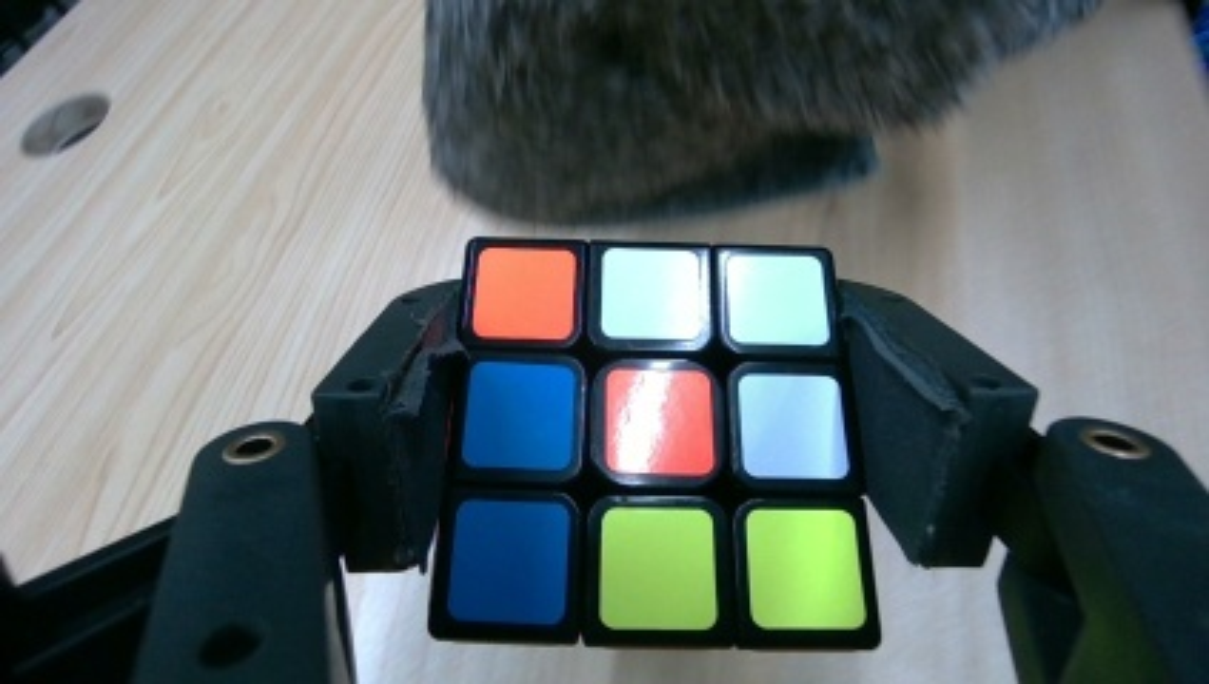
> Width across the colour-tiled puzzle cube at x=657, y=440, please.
About 5.9 centimetres.
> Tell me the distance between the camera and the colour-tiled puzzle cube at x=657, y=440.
About 9.0 centimetres.
